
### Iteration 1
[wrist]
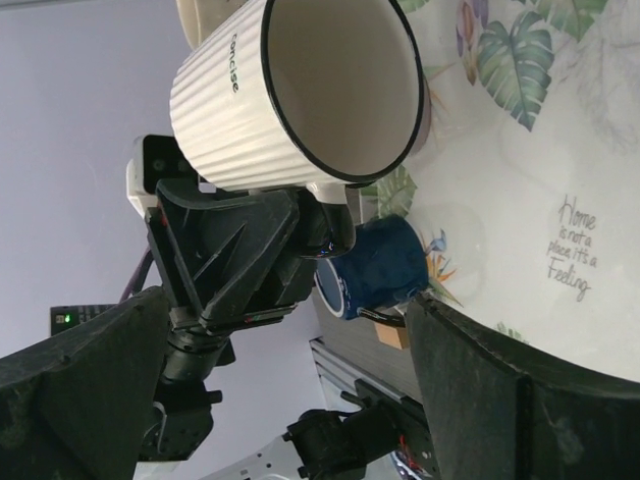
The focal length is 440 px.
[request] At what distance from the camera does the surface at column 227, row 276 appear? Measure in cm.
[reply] about 23.0 cm

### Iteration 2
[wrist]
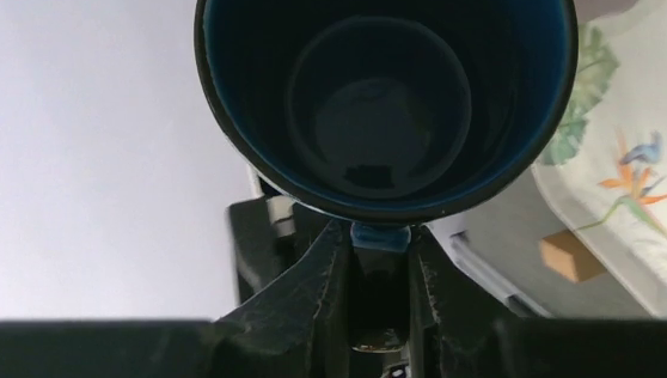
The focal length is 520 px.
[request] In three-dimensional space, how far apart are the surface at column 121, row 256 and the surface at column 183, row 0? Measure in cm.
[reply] about 35.7 cm
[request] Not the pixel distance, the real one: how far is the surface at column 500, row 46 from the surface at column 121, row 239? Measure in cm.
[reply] about 69.8 cm

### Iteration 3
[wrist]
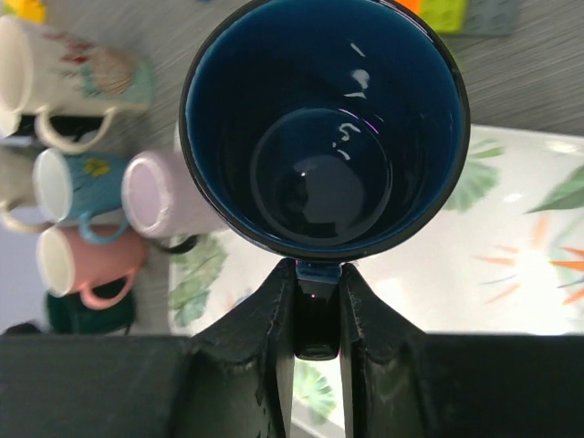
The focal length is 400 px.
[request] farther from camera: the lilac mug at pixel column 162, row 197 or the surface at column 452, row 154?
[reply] the lilac mug at pixel column 162, row 197
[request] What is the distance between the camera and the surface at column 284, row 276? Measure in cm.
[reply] about 12.4 cm
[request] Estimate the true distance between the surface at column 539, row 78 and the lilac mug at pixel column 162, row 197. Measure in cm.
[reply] about 31.2 cm

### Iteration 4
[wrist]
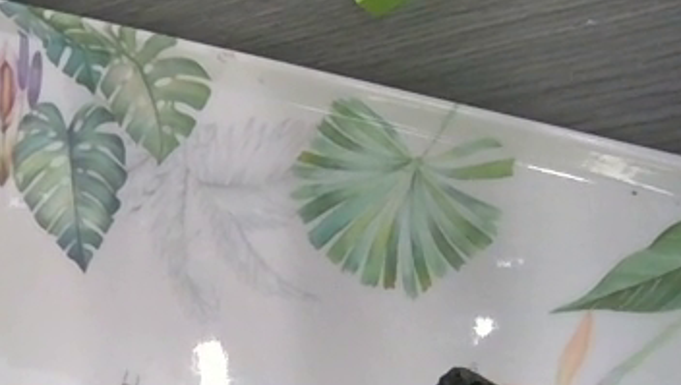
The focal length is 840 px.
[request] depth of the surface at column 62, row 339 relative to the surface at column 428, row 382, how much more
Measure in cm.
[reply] about 4.3 cm
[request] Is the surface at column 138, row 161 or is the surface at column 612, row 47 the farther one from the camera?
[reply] the surface at column 138, row 161

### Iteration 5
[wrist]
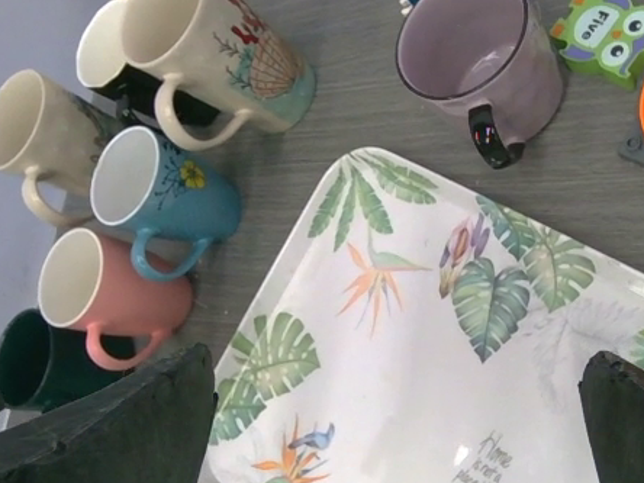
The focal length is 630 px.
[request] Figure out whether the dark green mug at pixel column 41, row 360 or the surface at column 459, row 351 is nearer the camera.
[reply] the surface at column 459, row 351
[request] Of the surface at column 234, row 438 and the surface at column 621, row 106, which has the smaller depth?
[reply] the surface at column 621, row 106
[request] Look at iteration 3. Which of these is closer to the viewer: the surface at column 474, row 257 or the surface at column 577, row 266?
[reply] the surface at column 577, row 266
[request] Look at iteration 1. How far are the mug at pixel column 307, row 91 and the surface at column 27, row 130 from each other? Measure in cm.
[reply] about 69.5 cm
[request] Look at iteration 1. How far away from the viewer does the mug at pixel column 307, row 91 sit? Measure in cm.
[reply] about 20.4 cm
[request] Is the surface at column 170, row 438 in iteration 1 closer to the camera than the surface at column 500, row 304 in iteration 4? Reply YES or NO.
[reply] NO
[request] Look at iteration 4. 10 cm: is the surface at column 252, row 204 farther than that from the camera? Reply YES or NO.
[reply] YES
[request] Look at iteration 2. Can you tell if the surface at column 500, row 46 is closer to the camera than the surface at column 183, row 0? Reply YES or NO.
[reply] YES
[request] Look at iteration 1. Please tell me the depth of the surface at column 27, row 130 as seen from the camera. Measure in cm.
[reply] about 69.7 cm
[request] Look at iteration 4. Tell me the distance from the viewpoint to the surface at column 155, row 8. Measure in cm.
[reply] about 32.6 cm
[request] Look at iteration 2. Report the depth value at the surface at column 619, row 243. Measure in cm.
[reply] about 34.2 cm
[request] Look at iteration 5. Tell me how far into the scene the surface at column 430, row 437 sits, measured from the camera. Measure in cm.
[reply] about 40.2 cm
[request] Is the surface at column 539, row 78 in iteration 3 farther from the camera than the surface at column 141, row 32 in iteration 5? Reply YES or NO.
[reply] NO
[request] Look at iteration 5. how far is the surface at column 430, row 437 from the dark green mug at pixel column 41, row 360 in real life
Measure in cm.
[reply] about 37.8 cm
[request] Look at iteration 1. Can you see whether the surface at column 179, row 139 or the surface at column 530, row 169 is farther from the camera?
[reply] the surface at column 530, row 169
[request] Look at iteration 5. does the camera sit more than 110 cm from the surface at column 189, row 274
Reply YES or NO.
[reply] NO
